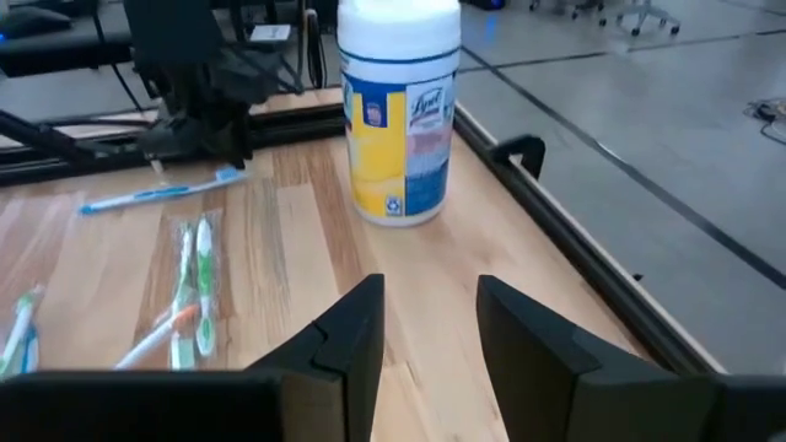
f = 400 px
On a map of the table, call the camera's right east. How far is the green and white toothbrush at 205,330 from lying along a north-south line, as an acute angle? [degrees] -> 19
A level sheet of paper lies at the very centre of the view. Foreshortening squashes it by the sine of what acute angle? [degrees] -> 41
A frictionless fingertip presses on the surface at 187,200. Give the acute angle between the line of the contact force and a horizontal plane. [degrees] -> 90
